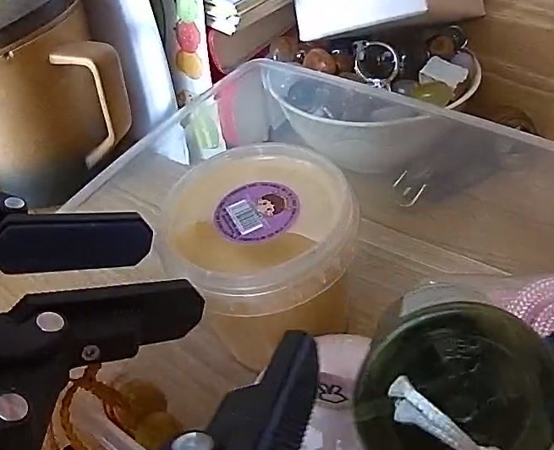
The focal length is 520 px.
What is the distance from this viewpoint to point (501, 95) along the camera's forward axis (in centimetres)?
27.3

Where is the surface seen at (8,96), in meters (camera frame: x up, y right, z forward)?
(0.061, -0.141, 0.236)

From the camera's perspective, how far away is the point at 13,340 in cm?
10.2

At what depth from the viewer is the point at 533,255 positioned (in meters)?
0.198

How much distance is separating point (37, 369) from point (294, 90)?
0.166 metres

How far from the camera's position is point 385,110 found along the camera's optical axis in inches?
7.93

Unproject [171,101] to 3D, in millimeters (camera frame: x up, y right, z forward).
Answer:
(65, -59, 275)

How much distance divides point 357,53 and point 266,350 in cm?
14.2

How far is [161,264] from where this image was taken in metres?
0.167

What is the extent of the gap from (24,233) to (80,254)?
0.021m

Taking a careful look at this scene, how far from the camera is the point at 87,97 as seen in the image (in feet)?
0.884

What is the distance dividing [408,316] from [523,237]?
0.129 m

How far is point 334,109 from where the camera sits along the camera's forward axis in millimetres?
221

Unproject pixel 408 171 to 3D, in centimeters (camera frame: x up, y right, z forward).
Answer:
(2.3, 5.6, 21.8)

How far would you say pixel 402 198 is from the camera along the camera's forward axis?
236mm

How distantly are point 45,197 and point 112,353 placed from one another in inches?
7.58

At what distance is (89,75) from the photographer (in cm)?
26.6

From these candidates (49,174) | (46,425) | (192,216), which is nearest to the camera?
(46,425)

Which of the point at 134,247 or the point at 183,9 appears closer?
the point at 134,247

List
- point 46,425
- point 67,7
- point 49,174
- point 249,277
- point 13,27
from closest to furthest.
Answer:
point 46,425
point 249,277
point 13,27
point 67,7
point 49,174

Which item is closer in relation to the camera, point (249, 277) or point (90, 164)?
point (249, 277)

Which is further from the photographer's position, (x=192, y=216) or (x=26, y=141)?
(x=26, y=141)

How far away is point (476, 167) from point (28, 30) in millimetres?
217
